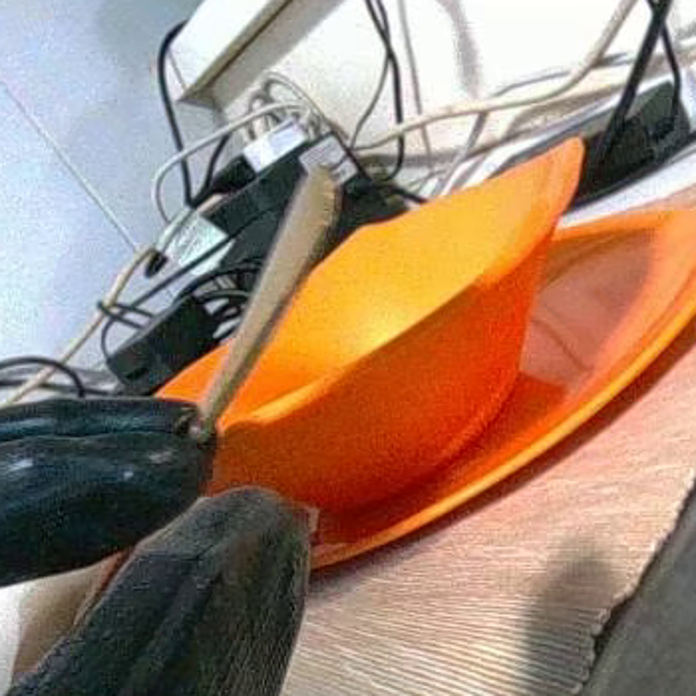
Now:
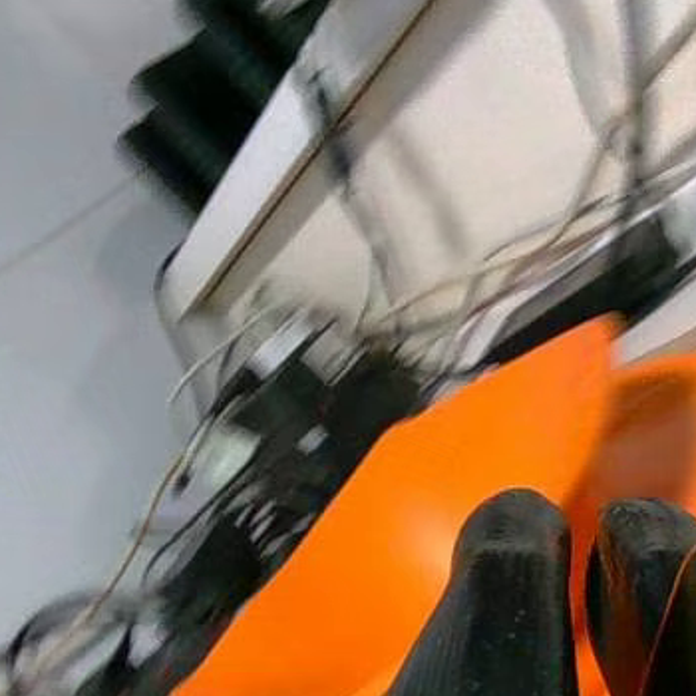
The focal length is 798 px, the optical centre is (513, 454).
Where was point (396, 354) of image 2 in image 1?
[394, 180]
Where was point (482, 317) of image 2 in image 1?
[484, 158]
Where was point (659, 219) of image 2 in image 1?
[674, 86]
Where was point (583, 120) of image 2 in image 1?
out of view
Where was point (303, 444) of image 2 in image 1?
hidden
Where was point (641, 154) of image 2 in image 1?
[670, 12]
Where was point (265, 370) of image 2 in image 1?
[256, 167]
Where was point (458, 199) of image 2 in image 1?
[481, 25]
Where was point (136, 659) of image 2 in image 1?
hidden
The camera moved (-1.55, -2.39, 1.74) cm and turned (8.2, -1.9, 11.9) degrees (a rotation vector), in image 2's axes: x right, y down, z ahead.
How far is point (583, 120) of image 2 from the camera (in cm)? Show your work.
Same point in image 1: out of view, so can't triangulate
Estimated depth ~ 44.1 cm
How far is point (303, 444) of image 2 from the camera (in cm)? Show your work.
Same point in image 1: hidden, so can't triangulate
Estimated depth ~ 62.6 cm
